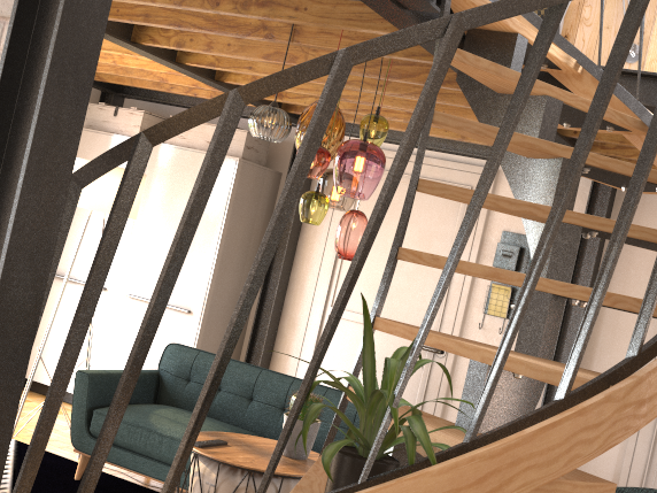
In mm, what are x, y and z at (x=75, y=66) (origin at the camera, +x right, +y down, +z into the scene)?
(-533, -382, 2232)

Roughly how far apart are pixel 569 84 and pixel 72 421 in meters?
3.22

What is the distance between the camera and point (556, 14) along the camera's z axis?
2.24m

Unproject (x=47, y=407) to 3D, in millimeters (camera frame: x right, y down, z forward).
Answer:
(-652, 376, 2444)

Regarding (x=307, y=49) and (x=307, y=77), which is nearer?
(x=307, y=77)

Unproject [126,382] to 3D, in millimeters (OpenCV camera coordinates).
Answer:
(-447, 304, 2323)

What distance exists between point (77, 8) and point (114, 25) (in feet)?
11.4

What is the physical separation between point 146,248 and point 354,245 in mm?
3142

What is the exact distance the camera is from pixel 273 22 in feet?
15.3

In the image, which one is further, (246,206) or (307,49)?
(246,206)

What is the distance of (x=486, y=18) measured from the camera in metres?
2.21

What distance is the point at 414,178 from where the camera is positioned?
3237mm

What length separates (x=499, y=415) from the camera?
2786mm

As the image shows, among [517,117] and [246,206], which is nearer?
[517,117]

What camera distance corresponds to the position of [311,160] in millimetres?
2236

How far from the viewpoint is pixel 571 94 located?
358cm

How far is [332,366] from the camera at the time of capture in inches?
284

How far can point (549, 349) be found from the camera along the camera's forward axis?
9.79ft

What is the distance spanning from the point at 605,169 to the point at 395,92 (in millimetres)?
2099

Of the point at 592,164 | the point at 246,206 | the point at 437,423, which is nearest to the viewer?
the point at 437,423

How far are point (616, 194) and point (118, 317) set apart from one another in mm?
3583

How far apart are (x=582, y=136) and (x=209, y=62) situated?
3.89 m

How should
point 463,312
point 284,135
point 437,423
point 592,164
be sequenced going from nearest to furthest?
point 437,423 → point 592,164 → point 284,135 → point 463,312
